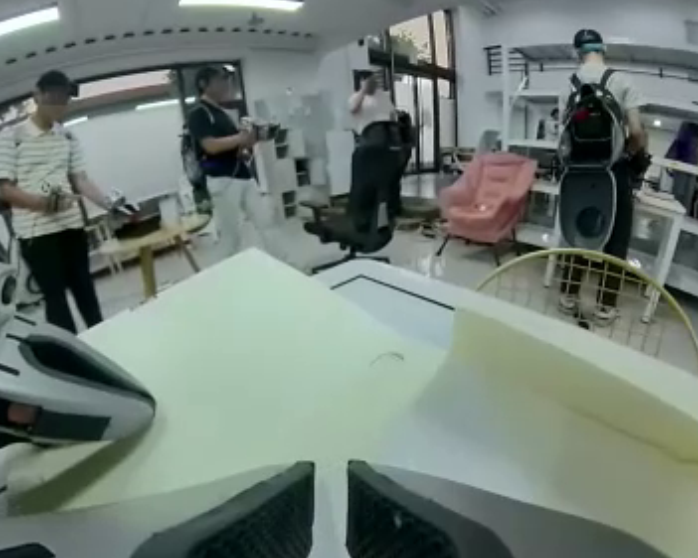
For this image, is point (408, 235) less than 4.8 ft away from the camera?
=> no
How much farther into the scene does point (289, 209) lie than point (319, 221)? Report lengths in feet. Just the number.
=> 7.8
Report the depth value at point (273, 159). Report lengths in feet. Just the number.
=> 12.8
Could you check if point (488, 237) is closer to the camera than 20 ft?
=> yes
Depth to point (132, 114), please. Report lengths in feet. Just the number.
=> 10.2
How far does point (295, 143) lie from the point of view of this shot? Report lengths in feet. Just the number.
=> 13.0
